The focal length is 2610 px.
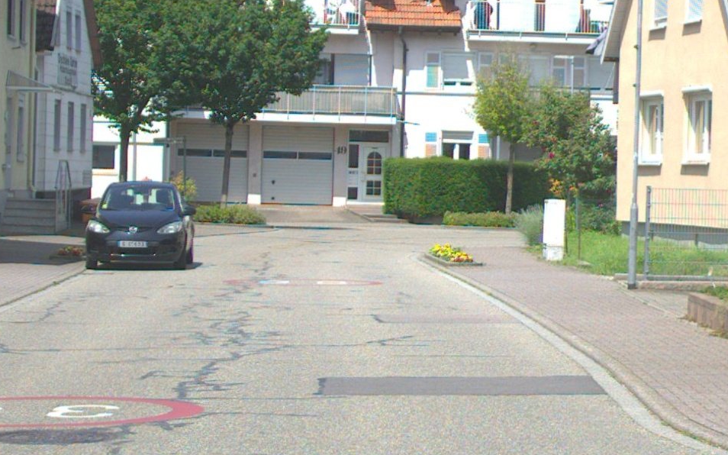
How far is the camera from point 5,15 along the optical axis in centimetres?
4769

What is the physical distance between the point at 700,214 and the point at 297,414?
35588 mm

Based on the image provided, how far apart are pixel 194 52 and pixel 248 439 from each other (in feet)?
184

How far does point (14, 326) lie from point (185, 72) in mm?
45130

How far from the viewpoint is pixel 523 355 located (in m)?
23.1

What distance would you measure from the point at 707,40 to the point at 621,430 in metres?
36.6

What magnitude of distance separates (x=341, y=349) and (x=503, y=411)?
628cm

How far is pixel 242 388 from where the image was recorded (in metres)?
19.1

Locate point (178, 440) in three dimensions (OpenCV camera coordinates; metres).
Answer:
(-1.10, 1.26, 15.61)

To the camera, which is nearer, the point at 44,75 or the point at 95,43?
the point at 44,75

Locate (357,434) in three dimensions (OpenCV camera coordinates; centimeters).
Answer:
(-4, 125, 1594)

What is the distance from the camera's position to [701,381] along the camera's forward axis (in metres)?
19.7

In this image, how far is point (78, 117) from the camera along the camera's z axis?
6418cm

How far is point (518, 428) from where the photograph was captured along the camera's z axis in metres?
16.4

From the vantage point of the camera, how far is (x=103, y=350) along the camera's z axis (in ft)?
76.8

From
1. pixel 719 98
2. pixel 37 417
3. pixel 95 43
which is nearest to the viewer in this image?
pixel 37 417

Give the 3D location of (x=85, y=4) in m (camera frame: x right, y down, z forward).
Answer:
(-6.96, -5.54, 65.65)

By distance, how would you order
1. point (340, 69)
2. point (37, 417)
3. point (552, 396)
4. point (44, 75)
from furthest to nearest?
1. point (340, 69)
2. point (44, 75)
3. point (552, 396)
4. point (37, 417)

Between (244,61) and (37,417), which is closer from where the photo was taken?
(37,417)

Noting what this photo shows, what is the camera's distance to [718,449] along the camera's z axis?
15073 mm

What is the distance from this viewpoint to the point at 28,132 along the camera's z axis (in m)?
57.2

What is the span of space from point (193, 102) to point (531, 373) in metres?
55.0

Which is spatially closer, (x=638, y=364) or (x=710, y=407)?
(x=710, y=407)
